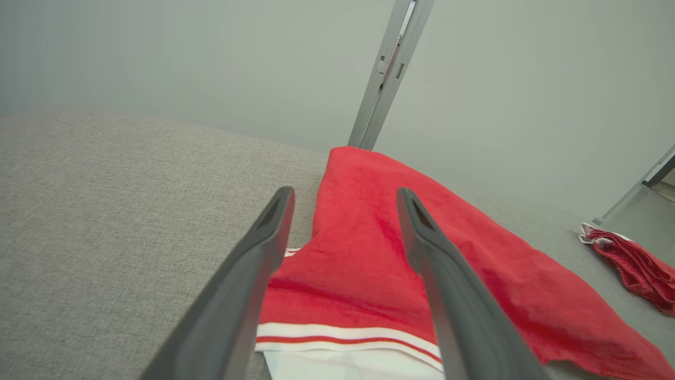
Input: How far away does pixel (479, 116) sit from the point where this was shot (cm)? Digits only.
Output: 70.1
Input: Determine the distance from pixel (118, 282) to pixel (74, 141). (in cm) Digits only.
Output: 21.1
Input: Of pixel (116, 164) and pixel (217, 152), which lies nearer to the camera?
Output: pixel (116, 164)
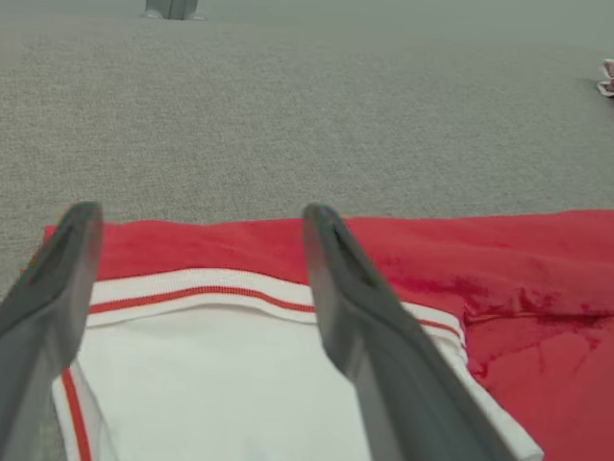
Input: How far away does pixel (25, 95) sit from the point where this was shot (cm)? Digits only.
Output: 26.3
Input: Determine the distance from pixel (151, 68) to pixel (25, 95). (in cm) Digits only.
Output: 9.1
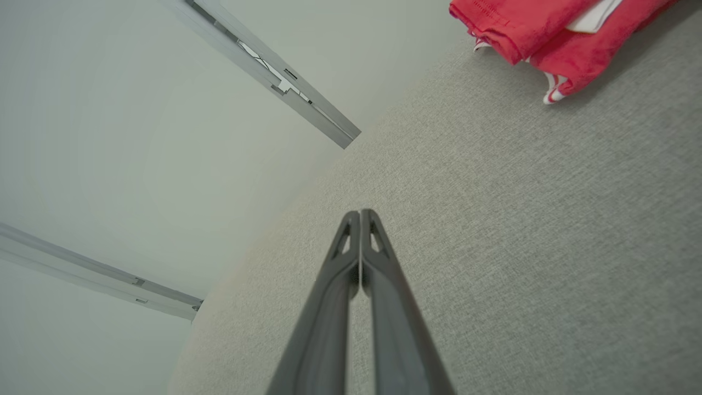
Input: How far away does pixel (598, 316) sit from the point where this was shot (cm)? Digits only.
Output: 12.0
Input: Determine the distance from pixel (598, 316) to pixel (147, 348). (in cm) Digits only.
Output: 144.7
